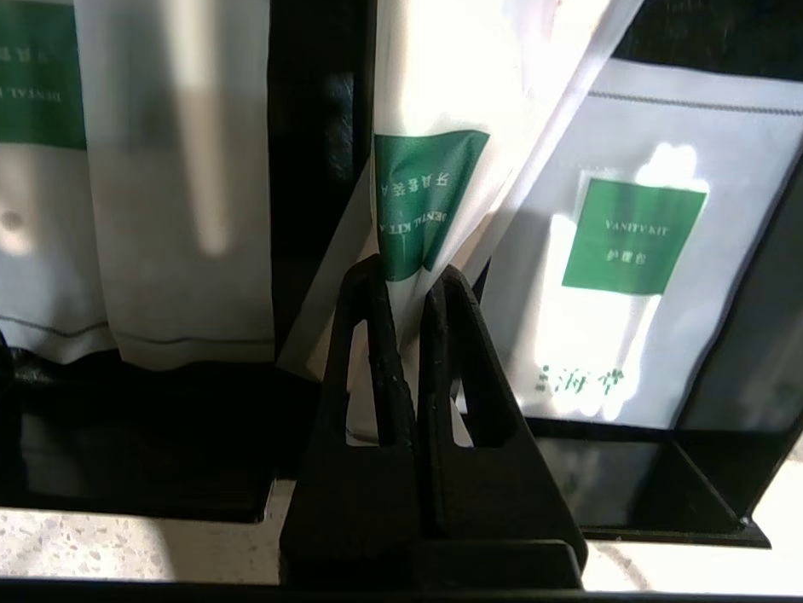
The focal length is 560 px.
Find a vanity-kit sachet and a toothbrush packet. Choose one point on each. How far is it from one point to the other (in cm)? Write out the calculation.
Vanity-kit sachet: pixel (628, 244), depth ≈ 13.7 cm
Toothbrush packet: pixel (429, 194), depth ≈ 11.9 cm
Offset across the image ≈ 5.3 cm
Depth offset = 13.7 - 11.9 = 1.8 cm
Distance = √(offset across the image² + depth offset²) = √(5.3² + 1.8²) = 5.6 cm
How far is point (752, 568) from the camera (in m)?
0.219
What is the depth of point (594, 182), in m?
0.131
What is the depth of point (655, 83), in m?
0.123
